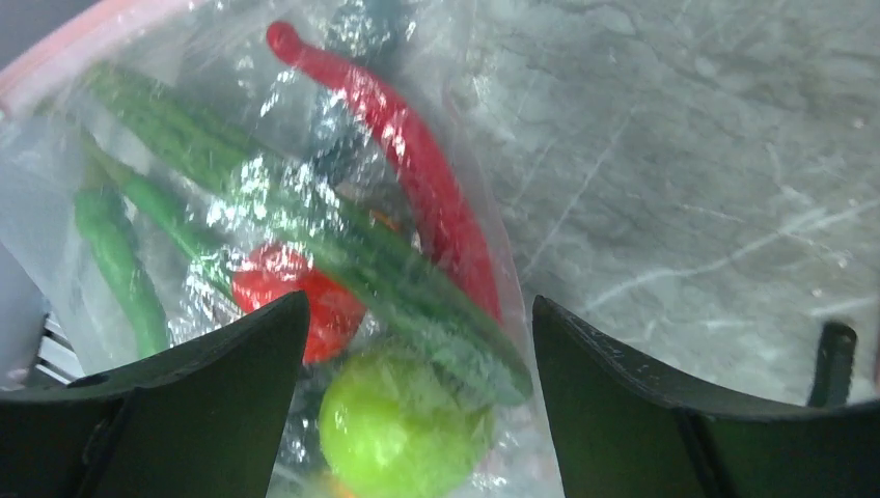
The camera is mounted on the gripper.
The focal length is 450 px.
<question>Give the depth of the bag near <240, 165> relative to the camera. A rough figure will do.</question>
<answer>18 cm</answer>
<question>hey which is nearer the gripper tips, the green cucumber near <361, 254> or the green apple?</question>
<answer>the green cucumber</answer>
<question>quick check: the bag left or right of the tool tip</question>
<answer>left</answer>
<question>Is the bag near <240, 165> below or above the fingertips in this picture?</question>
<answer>above</answer>
